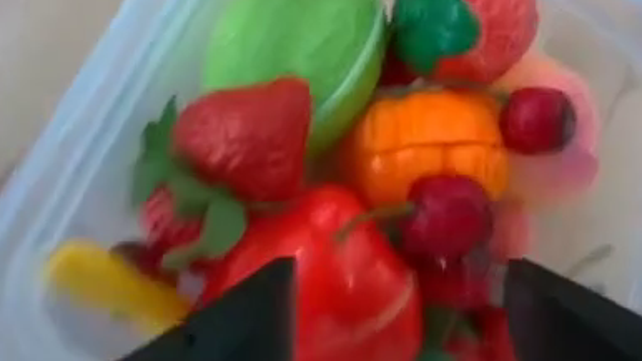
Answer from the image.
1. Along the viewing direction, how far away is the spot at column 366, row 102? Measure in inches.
6.2 inches
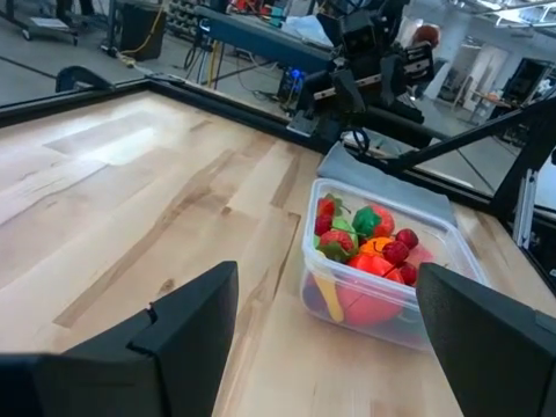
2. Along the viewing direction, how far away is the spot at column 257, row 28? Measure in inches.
39.0 inches
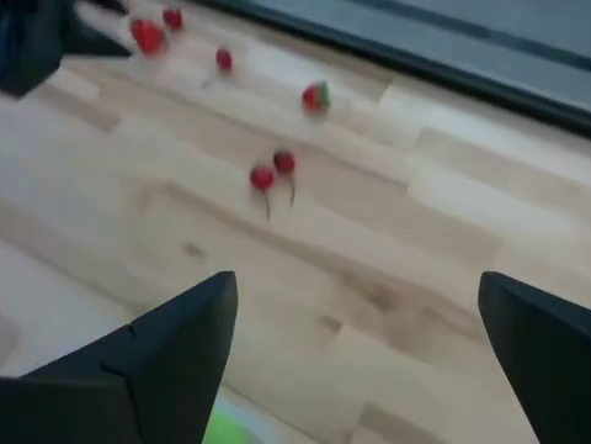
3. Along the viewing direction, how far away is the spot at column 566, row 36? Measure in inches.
59.5 inches
